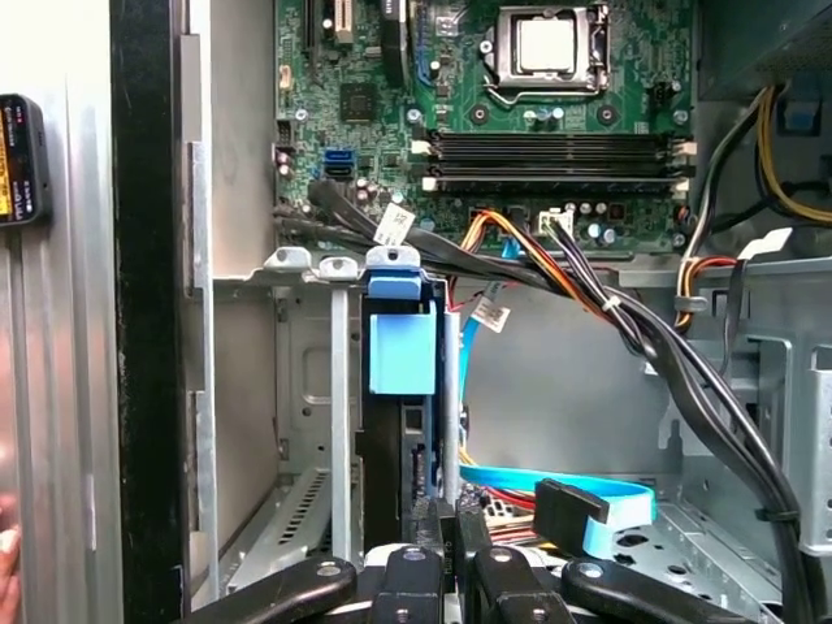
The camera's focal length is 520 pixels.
Prompt: Now determine: the green motherboard or the blue block seen at x=403, y=338, which is farther from the camera?
Response: the green motherboard

Prompt: Tell me how wide the blue block seen at x=403, y=338 is. Report lengths in millimeters.
Response: approximately 22 millimeters

